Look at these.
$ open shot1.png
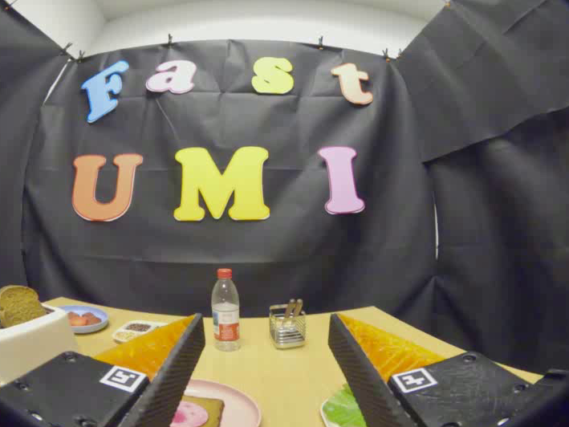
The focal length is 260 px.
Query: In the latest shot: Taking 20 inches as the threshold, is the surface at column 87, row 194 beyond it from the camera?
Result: Yes
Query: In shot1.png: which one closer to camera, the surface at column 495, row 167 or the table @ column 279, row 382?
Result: The table @ column 279, row 382
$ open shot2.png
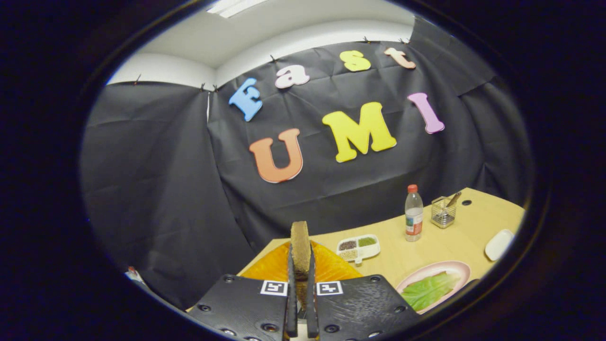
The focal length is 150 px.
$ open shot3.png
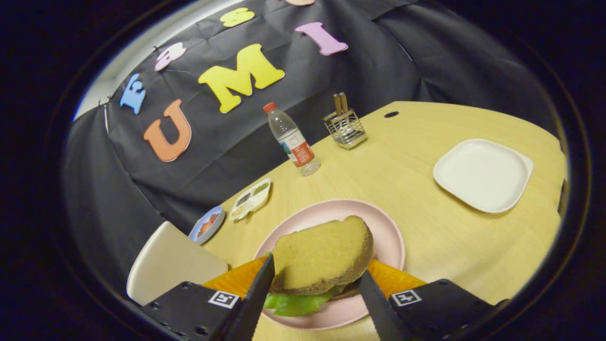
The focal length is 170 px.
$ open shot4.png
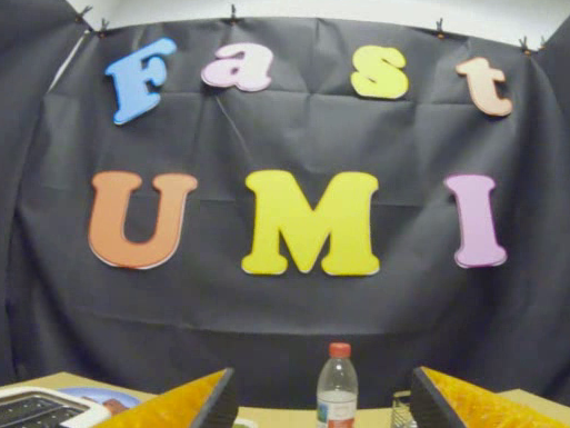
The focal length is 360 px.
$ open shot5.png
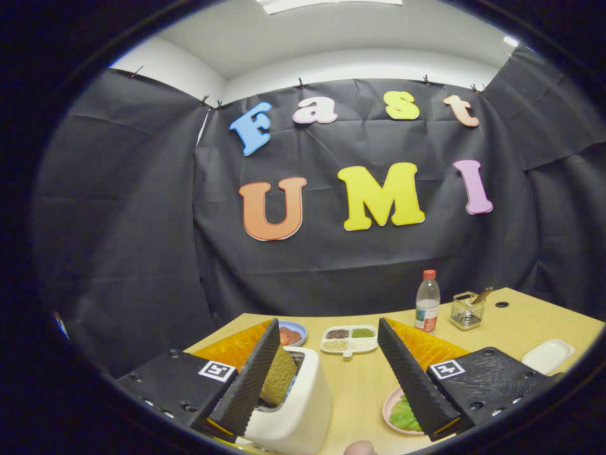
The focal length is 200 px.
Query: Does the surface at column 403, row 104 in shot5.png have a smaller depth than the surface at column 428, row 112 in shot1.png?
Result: Yes
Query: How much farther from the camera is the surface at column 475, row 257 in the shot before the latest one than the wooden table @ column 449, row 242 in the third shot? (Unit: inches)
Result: 31.3 inches
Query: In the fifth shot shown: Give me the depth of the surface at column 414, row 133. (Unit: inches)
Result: 31.6 inches
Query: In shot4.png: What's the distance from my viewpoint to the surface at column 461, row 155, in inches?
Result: 39.5 inches
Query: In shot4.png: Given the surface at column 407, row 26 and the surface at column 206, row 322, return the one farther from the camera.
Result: The surface at column 407, row 26
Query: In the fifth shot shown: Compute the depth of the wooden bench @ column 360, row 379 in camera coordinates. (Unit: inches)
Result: 11.8 inches
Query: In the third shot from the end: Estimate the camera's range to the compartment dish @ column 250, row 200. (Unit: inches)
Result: 19.7 inches
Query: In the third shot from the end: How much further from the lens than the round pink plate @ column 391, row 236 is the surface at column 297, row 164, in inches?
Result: 11.7 inches
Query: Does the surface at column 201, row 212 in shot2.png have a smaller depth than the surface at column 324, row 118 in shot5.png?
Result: Yes
